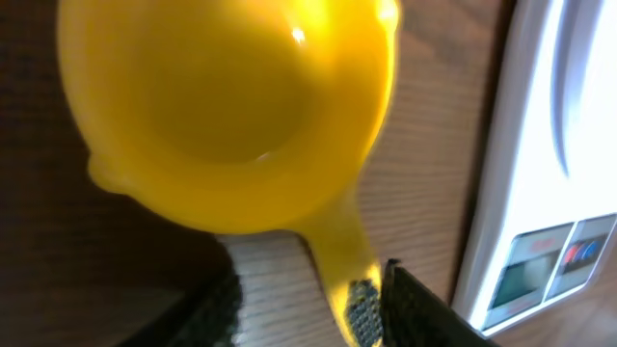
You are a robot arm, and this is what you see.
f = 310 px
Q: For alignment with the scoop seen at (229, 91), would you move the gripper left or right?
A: Left
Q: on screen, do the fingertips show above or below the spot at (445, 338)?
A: Above
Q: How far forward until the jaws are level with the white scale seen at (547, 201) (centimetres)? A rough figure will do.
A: Around 6 centimetres
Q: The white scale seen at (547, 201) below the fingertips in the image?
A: No
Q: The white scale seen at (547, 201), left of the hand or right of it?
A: Right
